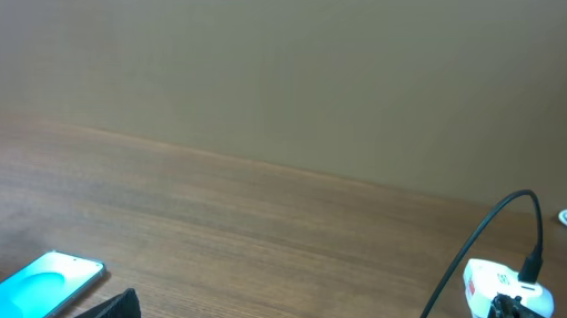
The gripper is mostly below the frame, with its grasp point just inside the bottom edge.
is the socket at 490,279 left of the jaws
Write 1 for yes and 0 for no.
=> 0
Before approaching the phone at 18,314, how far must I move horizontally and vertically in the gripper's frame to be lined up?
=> left by 242 millimeters, down by 148 millimeters
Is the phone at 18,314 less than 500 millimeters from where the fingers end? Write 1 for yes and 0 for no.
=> 1
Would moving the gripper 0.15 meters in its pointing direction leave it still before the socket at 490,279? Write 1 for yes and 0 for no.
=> 1
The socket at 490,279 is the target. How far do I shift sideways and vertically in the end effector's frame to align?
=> right by 160 millimeters, down by 147 millimeters
